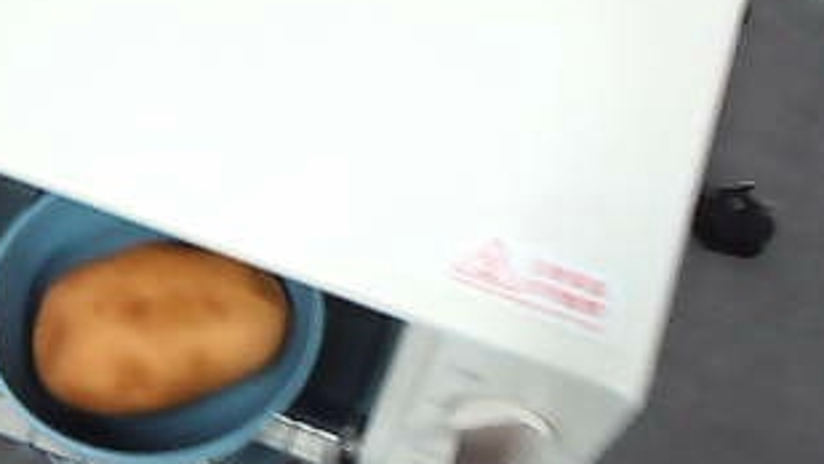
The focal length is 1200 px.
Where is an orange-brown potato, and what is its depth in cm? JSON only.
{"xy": [161, 324], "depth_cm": 40.8}
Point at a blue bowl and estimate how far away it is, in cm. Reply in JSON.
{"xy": [60, 233], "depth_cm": 42.7}
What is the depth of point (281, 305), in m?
0.420
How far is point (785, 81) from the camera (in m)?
0.691
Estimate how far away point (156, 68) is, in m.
0.393
